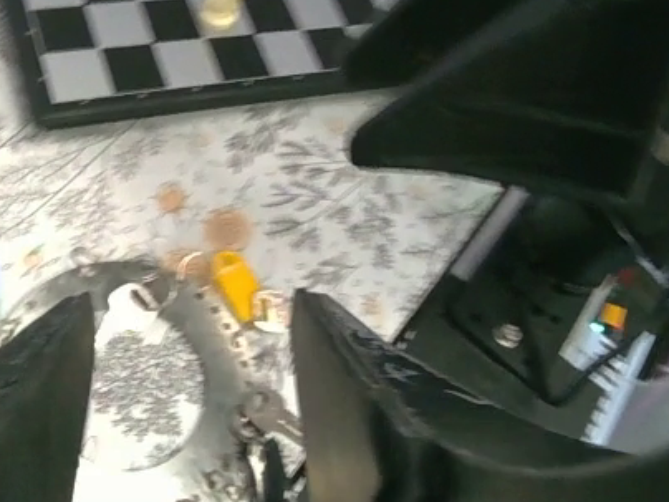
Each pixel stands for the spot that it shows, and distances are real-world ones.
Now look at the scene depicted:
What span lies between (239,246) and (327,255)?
5.6 cm

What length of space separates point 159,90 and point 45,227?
0.364ft

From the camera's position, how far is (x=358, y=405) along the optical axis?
90 millimetres

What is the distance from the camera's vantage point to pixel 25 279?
36.1 cm

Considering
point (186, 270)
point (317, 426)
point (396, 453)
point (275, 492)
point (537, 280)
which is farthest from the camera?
point (537, 280)

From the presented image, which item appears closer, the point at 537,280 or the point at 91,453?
the point at 91,453

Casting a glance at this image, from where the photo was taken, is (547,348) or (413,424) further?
(547,348)

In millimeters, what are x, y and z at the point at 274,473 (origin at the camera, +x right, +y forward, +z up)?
(-32, 370, -113)

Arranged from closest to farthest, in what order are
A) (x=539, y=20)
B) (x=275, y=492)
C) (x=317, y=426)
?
(x=317, y=426) < (x=539, y=20) < (x=275, y=492)

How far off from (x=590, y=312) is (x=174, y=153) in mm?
289

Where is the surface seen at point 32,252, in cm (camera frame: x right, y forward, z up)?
(-16.5, 36.8, -0.1)

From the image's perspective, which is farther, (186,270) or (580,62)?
(186,270)

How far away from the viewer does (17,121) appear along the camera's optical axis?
39.6cm

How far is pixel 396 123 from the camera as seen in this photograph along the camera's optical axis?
0.688ft

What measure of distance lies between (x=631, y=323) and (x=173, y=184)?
1.049 feet

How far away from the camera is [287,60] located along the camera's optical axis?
47.3 cm

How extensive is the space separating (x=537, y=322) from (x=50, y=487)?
1.335 feet

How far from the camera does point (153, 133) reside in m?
0.432

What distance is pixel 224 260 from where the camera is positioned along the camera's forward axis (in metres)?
0.413

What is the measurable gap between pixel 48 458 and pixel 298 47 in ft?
1.377

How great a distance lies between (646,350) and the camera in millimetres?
512

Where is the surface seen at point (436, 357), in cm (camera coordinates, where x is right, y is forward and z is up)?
(5.8, 44.4, -6.2)

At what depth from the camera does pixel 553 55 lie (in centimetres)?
19.5
